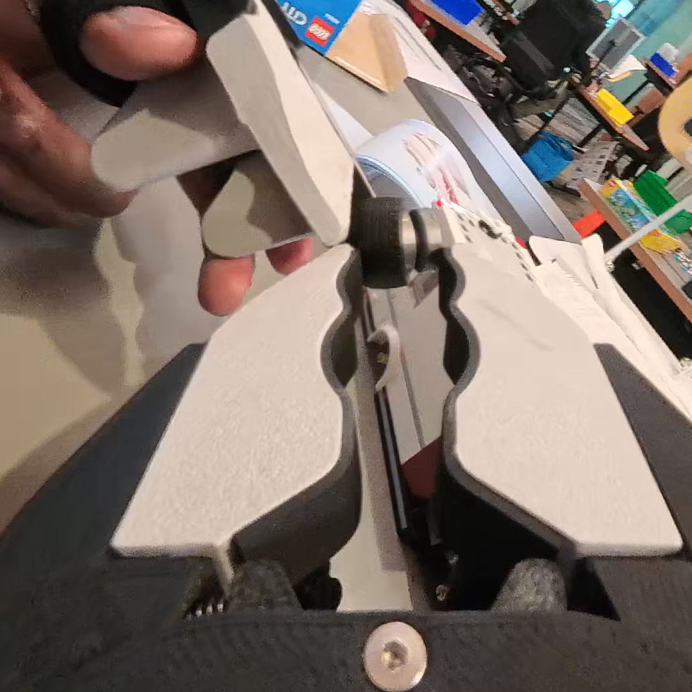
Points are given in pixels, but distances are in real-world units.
point-to-point distance the spot at pixel (672, 278)–the spot at pixel (482, 451): 176 centimeters.
viewer distance to the spot at pixel (157, 299): 22 centimeters.
depth offset the spot at pixel (327, 127) relative to the spot at pixel (482, 451): 5 centimeters.
the spot at pixel (575, 309) to the spot at pixel (327, 127) straight line: 38 centimeters.
